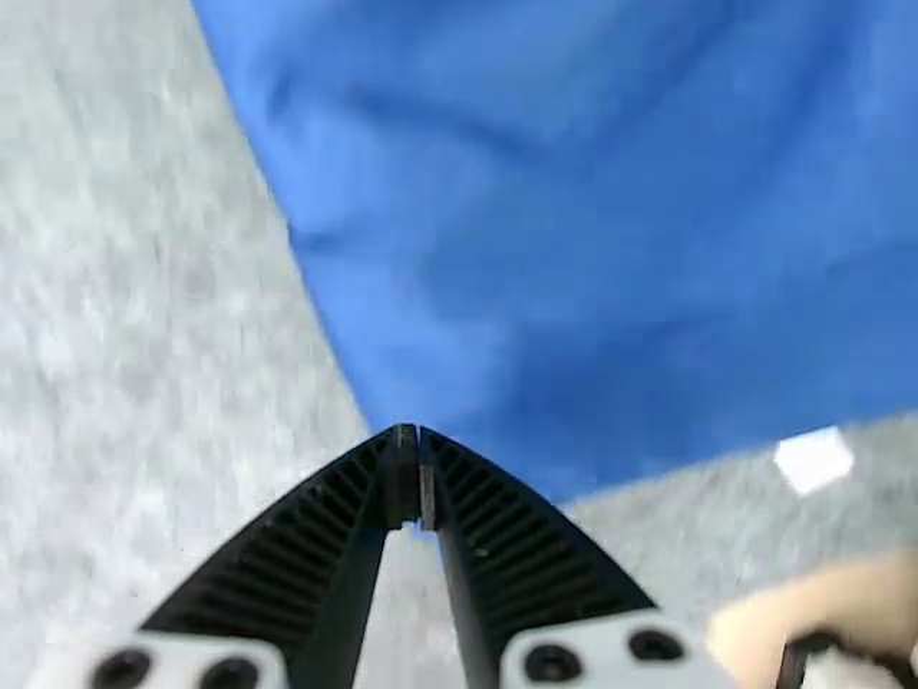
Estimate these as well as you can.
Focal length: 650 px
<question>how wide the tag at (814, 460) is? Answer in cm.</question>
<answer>About 2.0cm.</answer>
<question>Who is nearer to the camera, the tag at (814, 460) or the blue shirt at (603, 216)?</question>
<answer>The blue shirt is the nearer one.</answer>
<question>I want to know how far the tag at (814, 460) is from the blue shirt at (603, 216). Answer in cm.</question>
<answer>About 9.9cm, straight-line.</answer>
